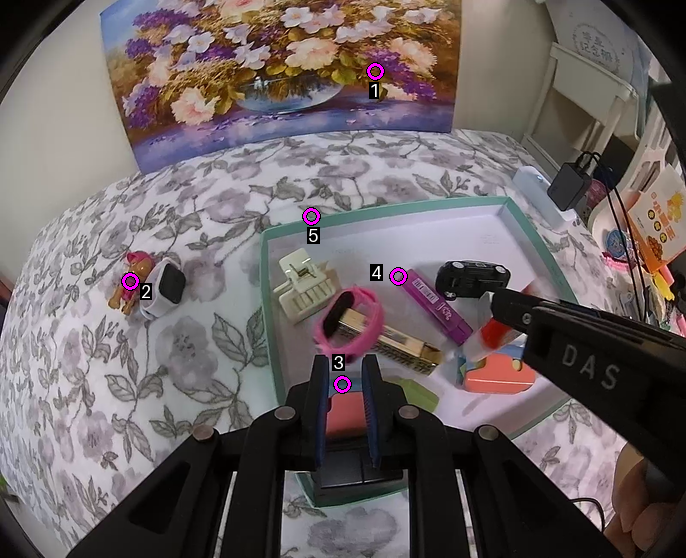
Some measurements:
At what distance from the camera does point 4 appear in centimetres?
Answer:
24.1 centimeters
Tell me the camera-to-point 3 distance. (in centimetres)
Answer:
17.7 centimeters
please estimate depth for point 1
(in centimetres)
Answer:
29.9 centimeters
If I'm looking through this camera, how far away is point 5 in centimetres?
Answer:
28.1 centimeters
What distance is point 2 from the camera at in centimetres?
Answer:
20.3 centimeters
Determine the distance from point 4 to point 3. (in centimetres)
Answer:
11.5 centimeters
